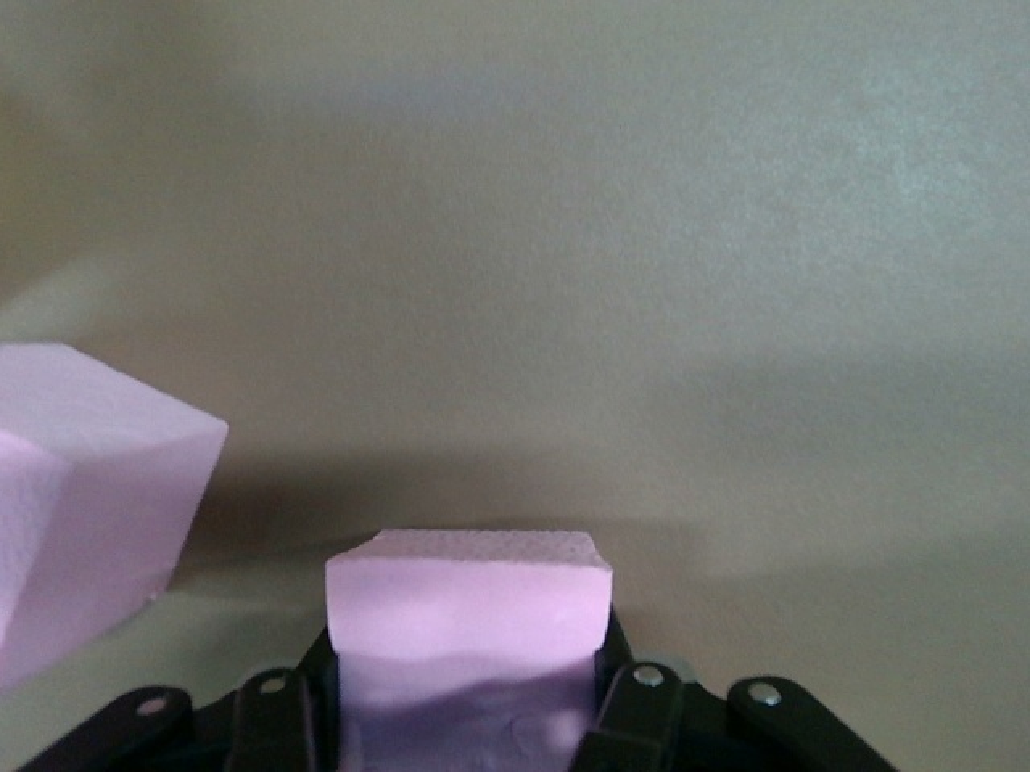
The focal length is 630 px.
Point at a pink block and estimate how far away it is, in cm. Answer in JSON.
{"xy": [467, 634], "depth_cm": 12.6}
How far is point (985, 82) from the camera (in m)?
0.16
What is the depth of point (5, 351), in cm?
16.4
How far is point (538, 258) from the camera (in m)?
0.18
